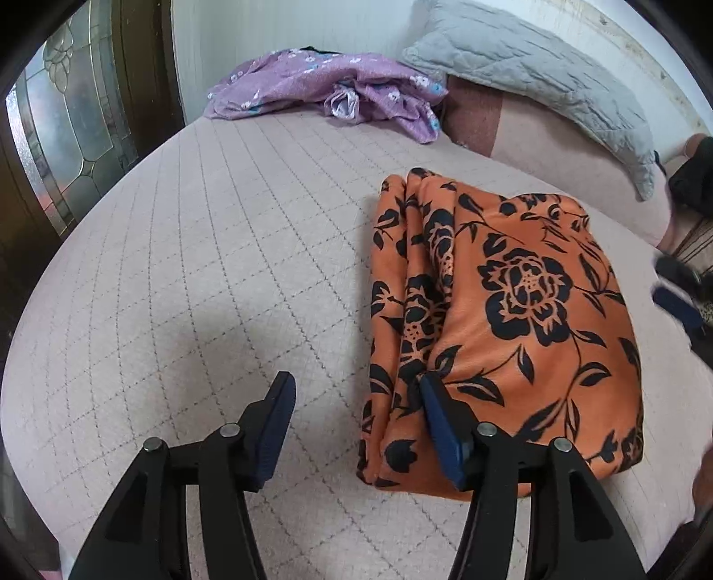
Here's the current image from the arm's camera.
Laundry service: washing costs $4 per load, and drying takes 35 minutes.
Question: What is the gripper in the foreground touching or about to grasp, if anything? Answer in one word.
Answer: Cloth

Question: Guess how far the spot at pixel (190, 380) is from the lens. Measure in mm.
Answer: 147 mm.

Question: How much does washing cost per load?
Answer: $4 per load.

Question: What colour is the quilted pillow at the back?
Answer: The quilted pillow is a pale greyish blue.

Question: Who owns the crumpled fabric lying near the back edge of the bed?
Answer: Can't tell from the photo.

